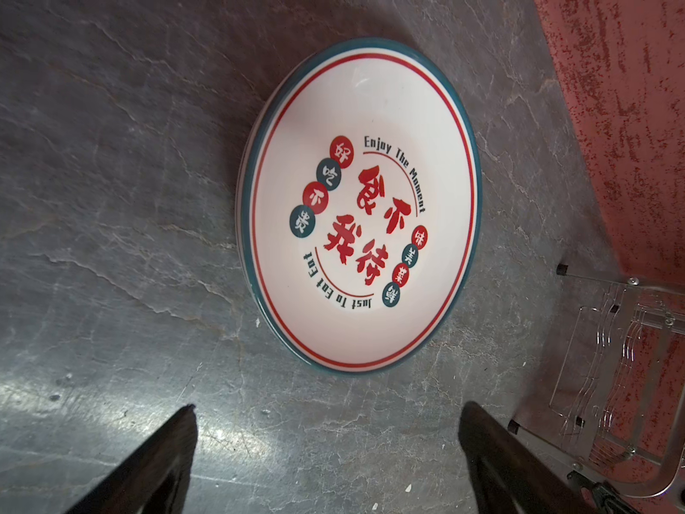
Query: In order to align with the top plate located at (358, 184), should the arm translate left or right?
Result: Right, that's it.
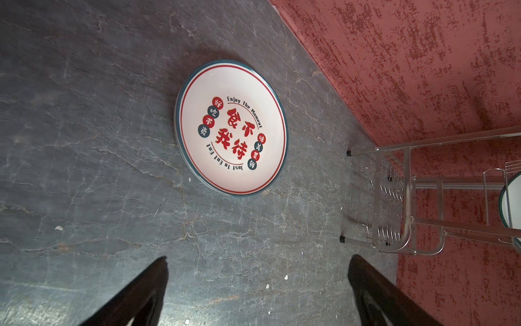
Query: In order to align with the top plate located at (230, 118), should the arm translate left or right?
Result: Left, that's it.
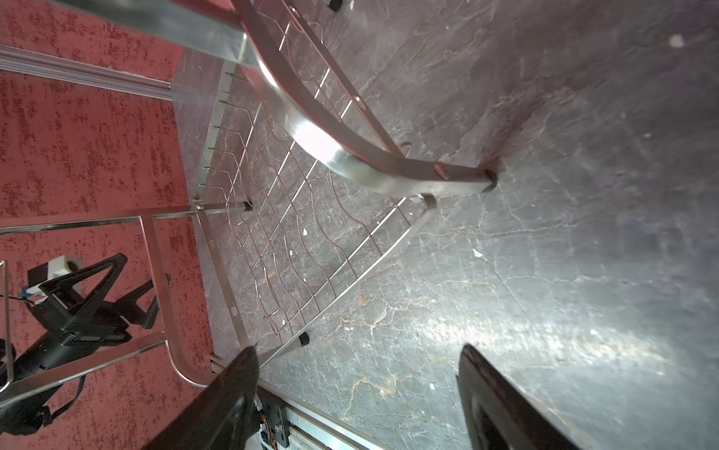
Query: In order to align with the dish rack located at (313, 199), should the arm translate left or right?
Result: Left, that's it.
